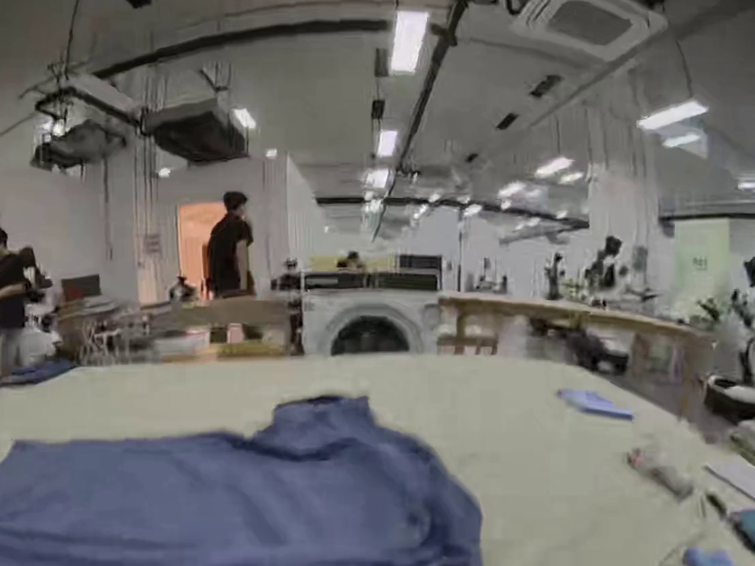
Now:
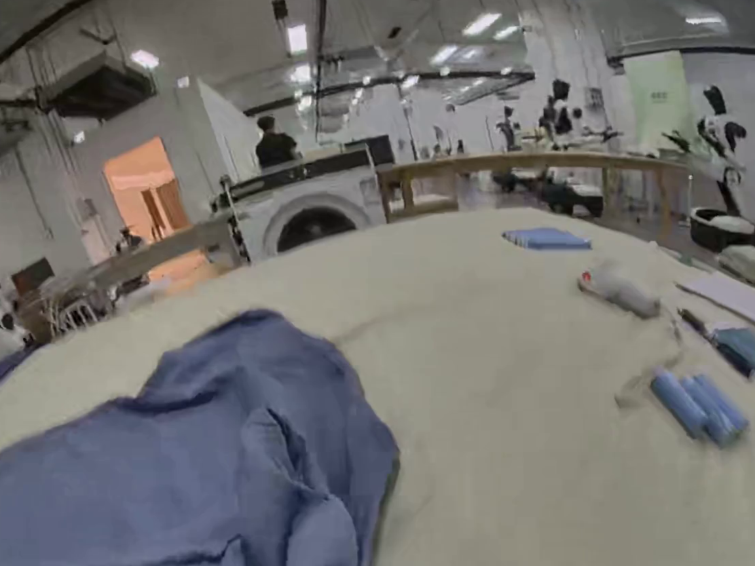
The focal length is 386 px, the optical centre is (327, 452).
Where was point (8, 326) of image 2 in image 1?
[45, 327]
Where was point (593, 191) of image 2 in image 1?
[622, 349]
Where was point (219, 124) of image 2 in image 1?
[293, 204]
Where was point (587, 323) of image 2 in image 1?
[633, 495]
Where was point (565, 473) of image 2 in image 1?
out of view
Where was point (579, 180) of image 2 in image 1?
[610, 337]
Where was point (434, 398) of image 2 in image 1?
[522, 543]
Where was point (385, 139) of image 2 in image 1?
[438, 260]
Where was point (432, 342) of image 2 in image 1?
[512, 491]
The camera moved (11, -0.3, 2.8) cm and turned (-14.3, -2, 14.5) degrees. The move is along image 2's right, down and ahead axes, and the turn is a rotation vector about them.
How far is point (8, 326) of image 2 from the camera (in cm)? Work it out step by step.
In image 1: (45, 327)
Lens distortion: too large to triangulate
Estimated depth: about 286.7 cm
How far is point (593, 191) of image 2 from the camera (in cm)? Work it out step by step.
In image 1: (622, 349)
Lens distortion: too large to triangulate
Estimated depth: about 272.3 cm
